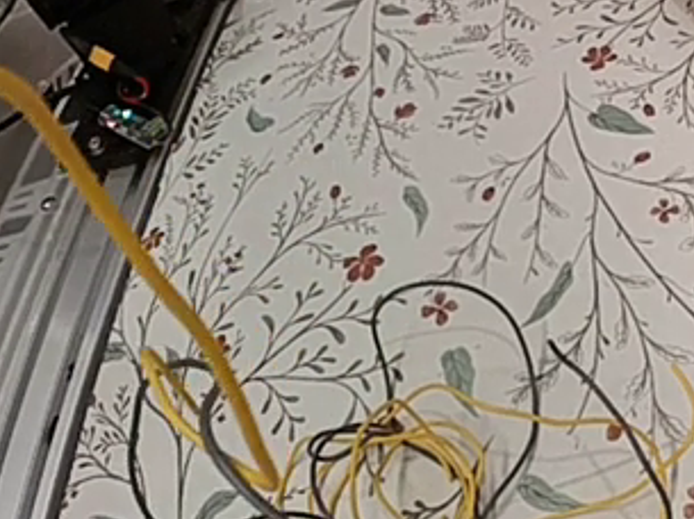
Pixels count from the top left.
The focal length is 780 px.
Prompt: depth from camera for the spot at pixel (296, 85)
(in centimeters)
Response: about 44.9 cm

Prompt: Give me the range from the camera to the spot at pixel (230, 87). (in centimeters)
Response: about 47.3 cm

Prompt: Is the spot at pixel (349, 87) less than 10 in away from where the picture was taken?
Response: no

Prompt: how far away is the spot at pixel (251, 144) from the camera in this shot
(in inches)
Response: about 16.9 in

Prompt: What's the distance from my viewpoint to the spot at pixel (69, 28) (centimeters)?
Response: about 45.5 cm

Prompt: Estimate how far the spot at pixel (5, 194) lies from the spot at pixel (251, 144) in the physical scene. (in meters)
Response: about 0.193 m

